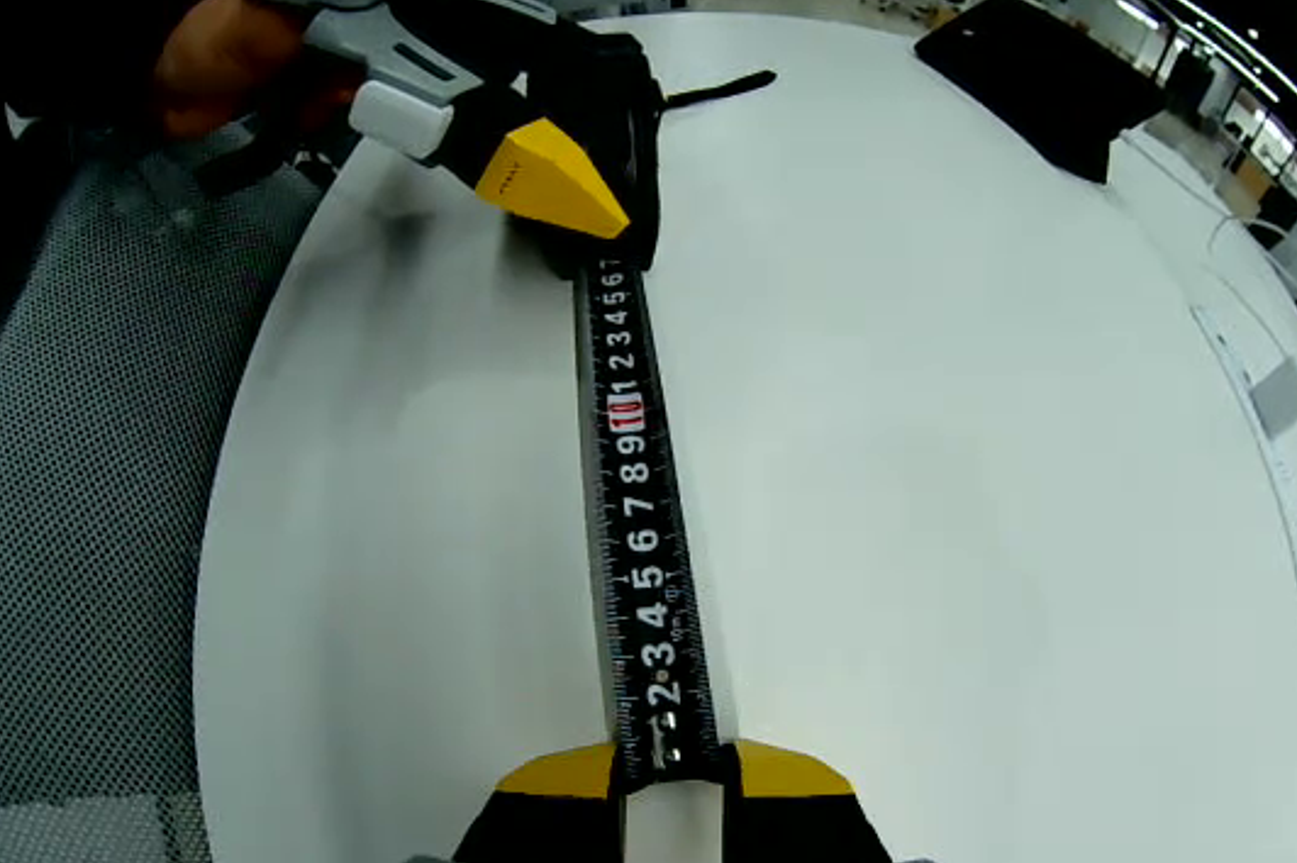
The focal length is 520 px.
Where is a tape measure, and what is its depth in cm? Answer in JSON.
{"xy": [647, 598], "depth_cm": 12.0}
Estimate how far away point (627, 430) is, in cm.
13.9
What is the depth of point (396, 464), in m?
0.157
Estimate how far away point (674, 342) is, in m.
0.173
